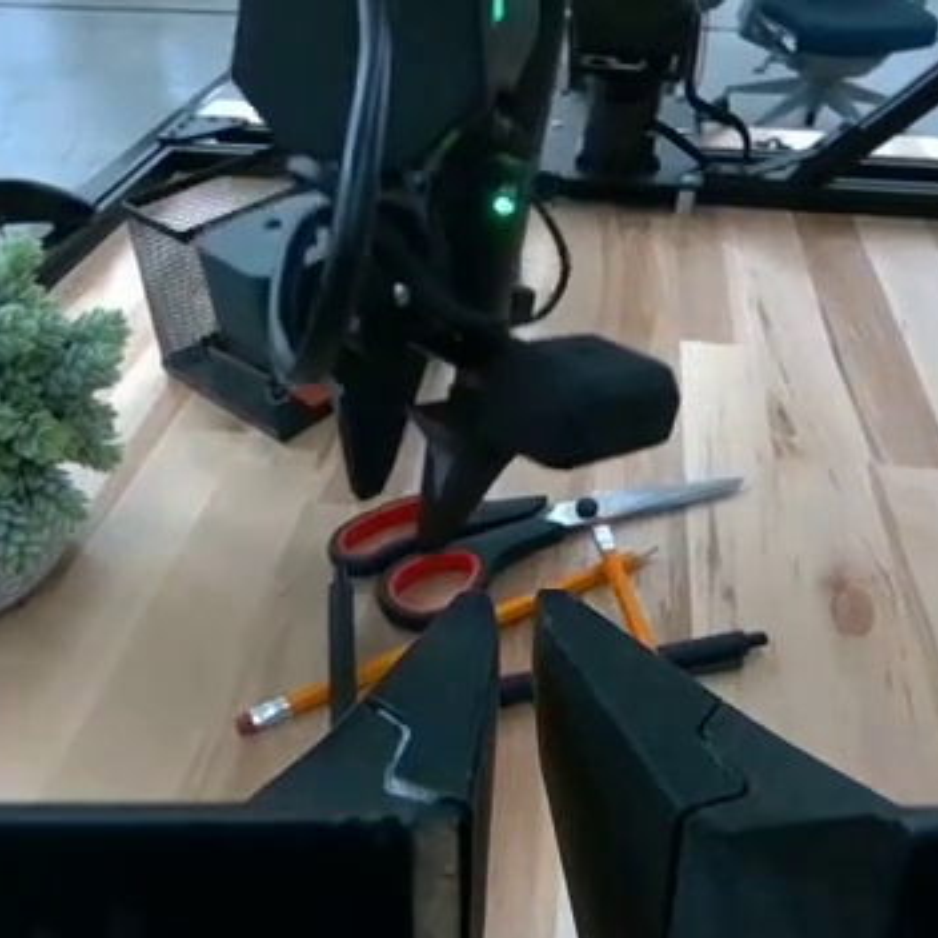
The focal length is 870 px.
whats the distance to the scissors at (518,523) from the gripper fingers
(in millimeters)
Around 277 mm, I'd say.
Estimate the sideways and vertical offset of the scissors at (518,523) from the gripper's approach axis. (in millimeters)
Move 19 mm right and 91 mm down.
